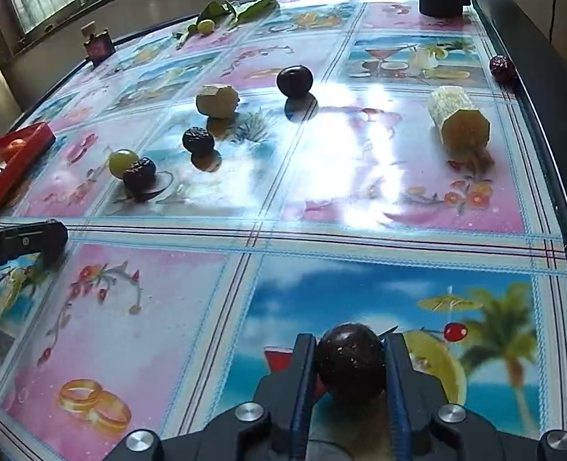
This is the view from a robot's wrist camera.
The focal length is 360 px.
**does point (197, 112) exceed 20 centimeters in distance from the camera**
yep

**What distance separates point (553, 189) from the camera?**
approximately 15.5 centimeters

**Find how much deeper point (506, 73) is than point (293, 384) in this image.**
approximately 14.1 centimeters

**What's the z-distance of point (402, 328) from the camera?**
approximately 13.4 centimeters

**Point (272, 195) vs point (316, 359): is the first one nearer the camera?**
nope

